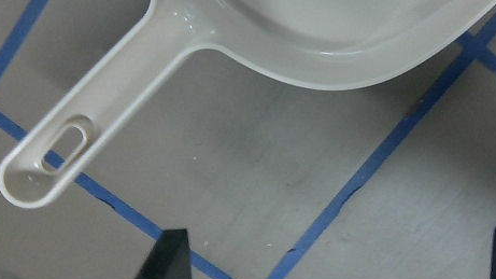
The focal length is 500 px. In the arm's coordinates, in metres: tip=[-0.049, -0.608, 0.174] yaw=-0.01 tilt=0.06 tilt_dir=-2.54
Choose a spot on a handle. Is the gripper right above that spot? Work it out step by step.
Handle: at (137, 66)
Spot straight below the gripper: (340, 104)
Offset right in the picture ≈ -0.105 m
Offset up in the picture ≈ 0.038 m
Picture right, in the arm's axes = (cos(yaw), sin(yaw)) = (cos(-0.01), sin(-0.01)) = (1.000, -0.010)
Picture up, in the arm's axes = (-sin(yaw), cos(yaw)) = (0.010, 1.000)
Move = offset right × picture right + offset up × picture up = -0.105 × (1.000, -0.010) + 0.038 × (0.010, 1.000) = (-0.105, 0.039) m
New position = tip + move = (-0.049, -0.608) + (-0.105, 0.039) = (-0.154, -0.569) m
Length of the move = √((-0.105)² + 0.039²) = 0.112 m
Lined up (within 0.02 m)? 0.112 ≥ 0.02, so no
